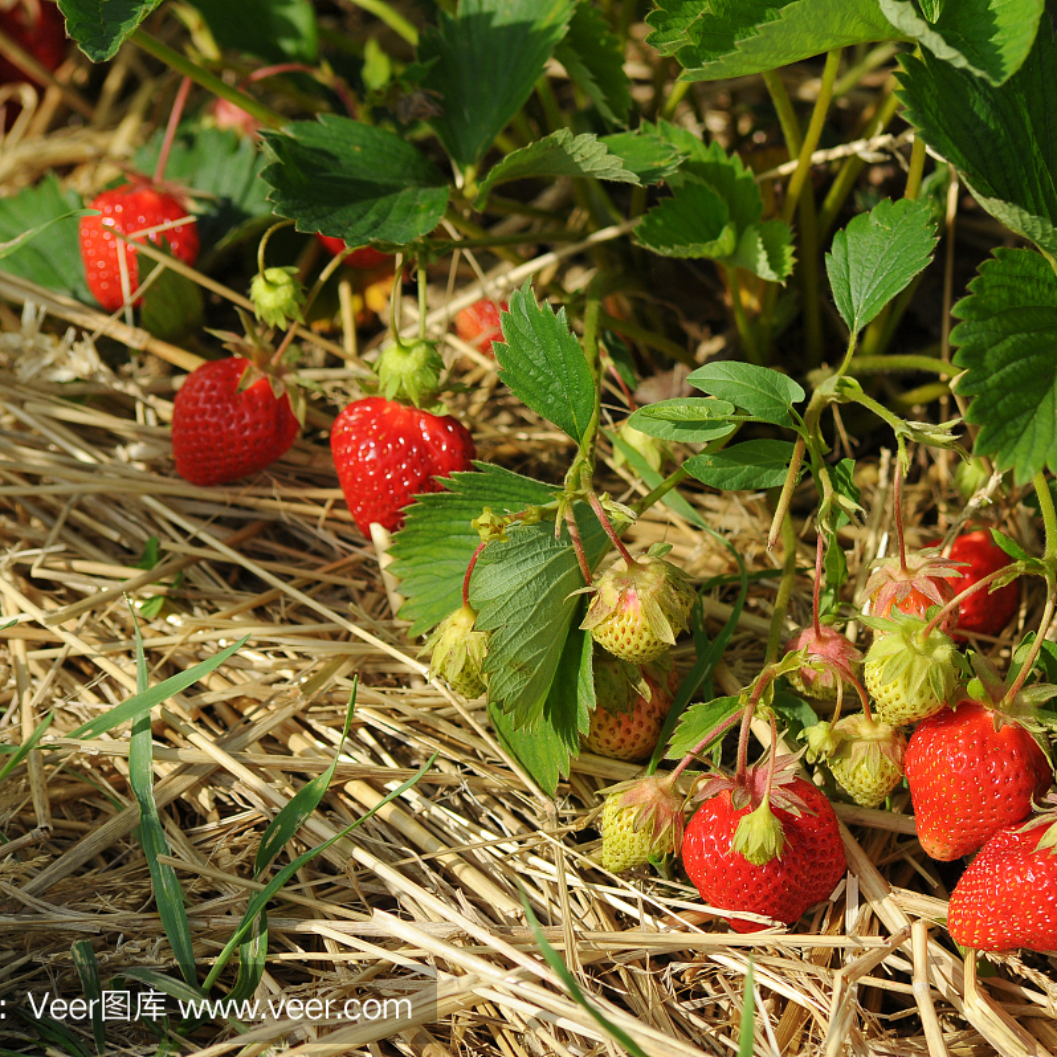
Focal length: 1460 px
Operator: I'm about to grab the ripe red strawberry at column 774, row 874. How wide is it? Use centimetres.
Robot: 3.4 cm
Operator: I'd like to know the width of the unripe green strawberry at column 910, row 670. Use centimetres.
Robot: 2.2 cm
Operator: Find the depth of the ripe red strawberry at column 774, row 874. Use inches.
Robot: 12.2 in
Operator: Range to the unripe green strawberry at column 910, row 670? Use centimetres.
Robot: 29.4 cm
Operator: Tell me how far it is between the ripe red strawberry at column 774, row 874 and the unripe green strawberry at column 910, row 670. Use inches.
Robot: 2.1 in
